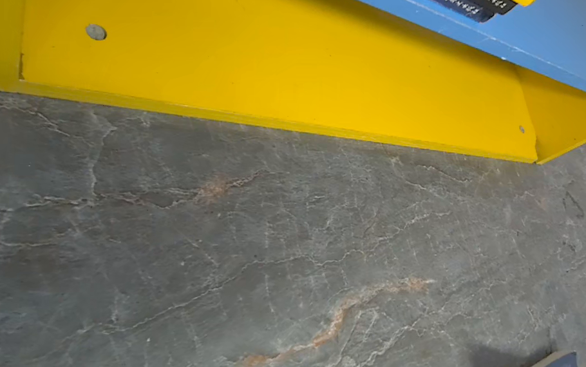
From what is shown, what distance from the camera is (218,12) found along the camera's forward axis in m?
0.326

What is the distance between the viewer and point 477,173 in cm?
42.4

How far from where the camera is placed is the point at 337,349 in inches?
11.48

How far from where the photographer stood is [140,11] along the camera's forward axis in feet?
0.982

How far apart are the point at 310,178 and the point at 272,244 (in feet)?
0.188

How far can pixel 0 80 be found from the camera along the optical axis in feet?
0.839

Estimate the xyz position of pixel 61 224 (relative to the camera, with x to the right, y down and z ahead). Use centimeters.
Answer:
(-10.9, 1.9, 25.4)

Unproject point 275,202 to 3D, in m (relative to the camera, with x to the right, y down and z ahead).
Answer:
(-0.008, 0.012, 0.309)

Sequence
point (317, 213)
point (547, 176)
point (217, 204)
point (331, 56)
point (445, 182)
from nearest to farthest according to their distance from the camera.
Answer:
point (217, 204) → point (317, 213) → point (331, 56) → point (445, 182) → point (547, 176)

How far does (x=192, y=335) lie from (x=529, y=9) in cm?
30.0

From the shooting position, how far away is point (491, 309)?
36.8 cm

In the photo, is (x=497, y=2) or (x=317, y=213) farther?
(x=317, y=213)

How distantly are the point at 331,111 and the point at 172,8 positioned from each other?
0.123 m

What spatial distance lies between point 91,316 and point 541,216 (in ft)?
1.431

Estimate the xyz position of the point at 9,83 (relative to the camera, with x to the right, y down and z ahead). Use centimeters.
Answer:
(-13.4, -4.7, 25.9)

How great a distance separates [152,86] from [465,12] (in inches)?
7.42

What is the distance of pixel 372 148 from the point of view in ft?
1.205

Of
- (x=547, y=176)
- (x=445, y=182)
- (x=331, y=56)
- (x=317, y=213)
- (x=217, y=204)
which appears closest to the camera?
(x=217, y=204)

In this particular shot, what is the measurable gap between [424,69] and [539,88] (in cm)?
18.4

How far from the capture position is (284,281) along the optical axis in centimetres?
29.3

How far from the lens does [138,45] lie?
292 mm

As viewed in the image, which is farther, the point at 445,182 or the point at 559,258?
the point at 559,258

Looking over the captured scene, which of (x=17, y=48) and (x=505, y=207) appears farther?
(x=505, y=207)
